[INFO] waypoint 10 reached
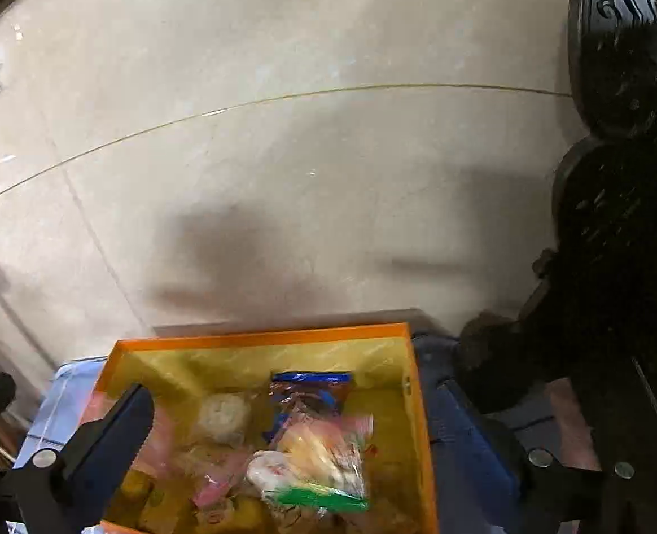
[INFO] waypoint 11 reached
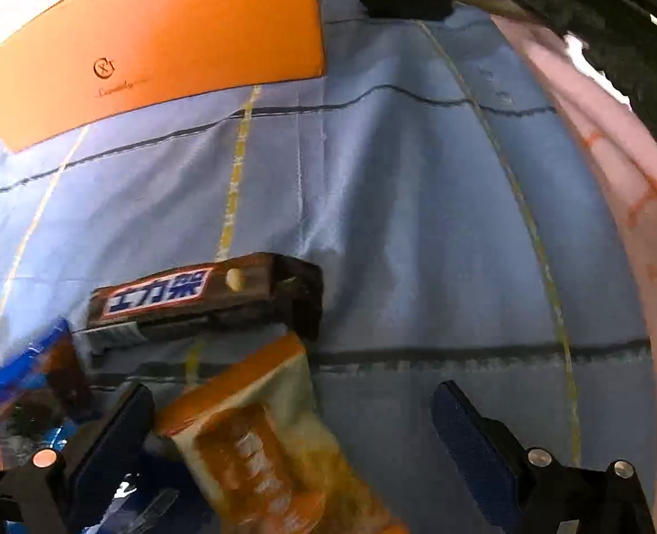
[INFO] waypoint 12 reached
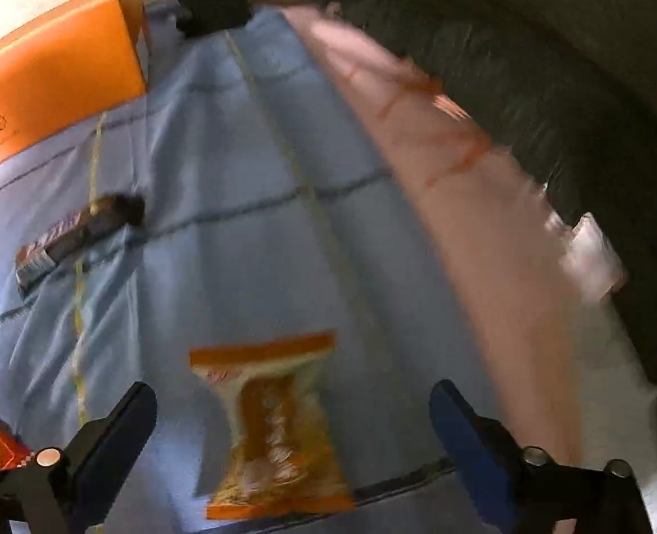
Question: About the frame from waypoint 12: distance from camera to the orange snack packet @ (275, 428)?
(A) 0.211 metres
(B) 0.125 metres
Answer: B

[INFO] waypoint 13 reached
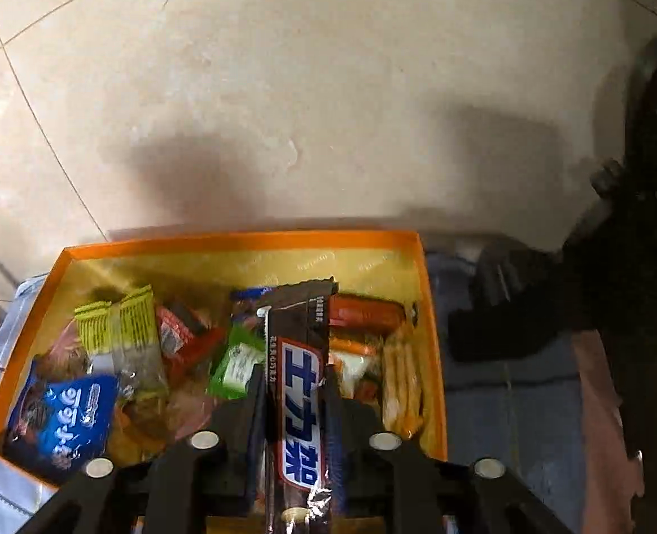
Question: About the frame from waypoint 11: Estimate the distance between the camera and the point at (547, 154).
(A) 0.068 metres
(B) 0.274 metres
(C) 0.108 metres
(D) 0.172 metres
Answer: D

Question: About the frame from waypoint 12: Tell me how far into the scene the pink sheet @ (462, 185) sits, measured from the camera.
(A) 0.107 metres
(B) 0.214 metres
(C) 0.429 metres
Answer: B

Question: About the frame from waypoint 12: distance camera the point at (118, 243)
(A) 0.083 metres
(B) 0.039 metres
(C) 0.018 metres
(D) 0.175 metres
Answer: D

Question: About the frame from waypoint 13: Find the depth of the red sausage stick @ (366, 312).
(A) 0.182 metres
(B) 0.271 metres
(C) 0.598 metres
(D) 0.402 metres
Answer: B

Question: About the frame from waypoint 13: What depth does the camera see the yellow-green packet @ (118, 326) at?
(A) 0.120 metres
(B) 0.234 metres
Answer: B

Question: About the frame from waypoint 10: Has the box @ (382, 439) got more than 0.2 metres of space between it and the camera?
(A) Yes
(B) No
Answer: A

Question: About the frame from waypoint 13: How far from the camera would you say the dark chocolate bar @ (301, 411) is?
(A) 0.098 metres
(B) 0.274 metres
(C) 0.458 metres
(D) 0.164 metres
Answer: A

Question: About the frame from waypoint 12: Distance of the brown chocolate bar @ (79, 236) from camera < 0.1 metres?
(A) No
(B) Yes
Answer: A

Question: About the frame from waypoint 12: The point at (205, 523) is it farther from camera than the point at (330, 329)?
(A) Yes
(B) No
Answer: B

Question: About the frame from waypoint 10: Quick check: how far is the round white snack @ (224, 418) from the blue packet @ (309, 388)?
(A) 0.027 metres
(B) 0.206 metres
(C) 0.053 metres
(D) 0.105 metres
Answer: D

